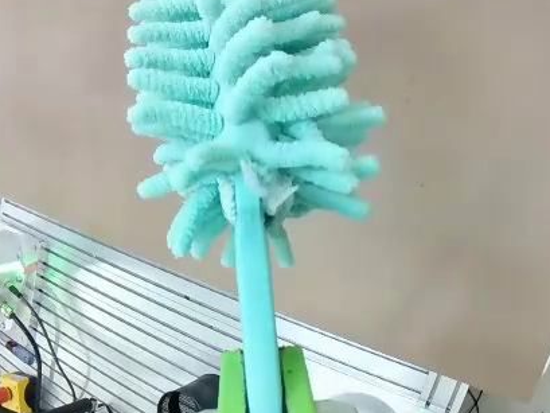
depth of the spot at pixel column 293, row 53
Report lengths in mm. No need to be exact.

From the lens, the spot at pixel column 293, row 53 is about 149 mm away.

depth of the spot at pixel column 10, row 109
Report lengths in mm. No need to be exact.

From the lens, the spot at pixel column 10, row 109 is about 904 mm away.

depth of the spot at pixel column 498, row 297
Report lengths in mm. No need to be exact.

From the lens, the spot at pixel column 498, row 297 is about 470 mm away.

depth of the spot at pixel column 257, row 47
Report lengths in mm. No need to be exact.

From the lens, the spot at pixel column 257, row 47 is about 140 mm away.

